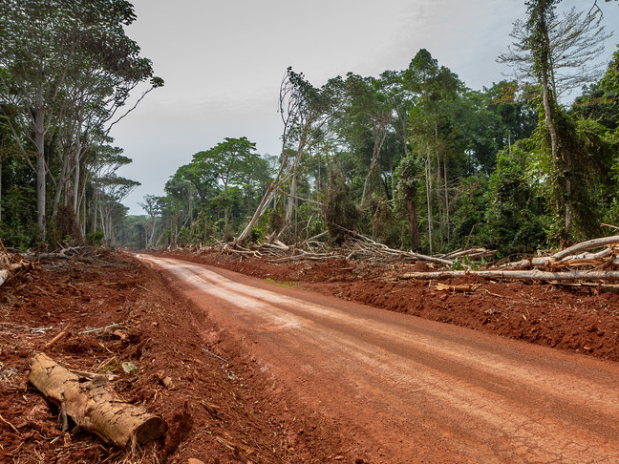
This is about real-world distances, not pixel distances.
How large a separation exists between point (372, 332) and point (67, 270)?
9.69m

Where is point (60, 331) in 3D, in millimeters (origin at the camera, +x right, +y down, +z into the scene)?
(-2989, 1175, 4891)

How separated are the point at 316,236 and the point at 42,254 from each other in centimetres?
1074

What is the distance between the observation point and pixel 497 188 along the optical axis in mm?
19326

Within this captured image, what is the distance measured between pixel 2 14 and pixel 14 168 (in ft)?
39.0

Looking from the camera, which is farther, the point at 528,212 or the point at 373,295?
the point at 528,212

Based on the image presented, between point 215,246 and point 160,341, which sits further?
point 215,246

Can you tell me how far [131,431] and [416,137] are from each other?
73.3 feet

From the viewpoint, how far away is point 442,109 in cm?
2438

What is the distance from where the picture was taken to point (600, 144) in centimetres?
1418

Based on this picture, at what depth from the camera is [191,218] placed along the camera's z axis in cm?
5182

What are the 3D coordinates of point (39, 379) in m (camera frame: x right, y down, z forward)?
(-2.08, 1.12, 3.17)

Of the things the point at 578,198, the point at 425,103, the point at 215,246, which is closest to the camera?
the point at 578,198

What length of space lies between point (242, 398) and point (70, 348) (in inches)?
75.1

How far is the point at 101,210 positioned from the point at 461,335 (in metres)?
55.1

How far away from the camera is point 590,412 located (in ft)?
9.74

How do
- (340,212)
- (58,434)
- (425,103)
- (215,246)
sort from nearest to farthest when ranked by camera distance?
(58,434) → (340,212) → (425,103) → (215,246)

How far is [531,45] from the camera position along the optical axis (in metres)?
14.2

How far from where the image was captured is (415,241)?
1824 centimetres

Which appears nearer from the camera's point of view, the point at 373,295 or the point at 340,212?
the point at 373,295

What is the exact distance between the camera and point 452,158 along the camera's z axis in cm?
2261

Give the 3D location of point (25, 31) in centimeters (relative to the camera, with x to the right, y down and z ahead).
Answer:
(-1291, -921, 1748)

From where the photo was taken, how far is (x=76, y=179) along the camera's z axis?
24.5 metres
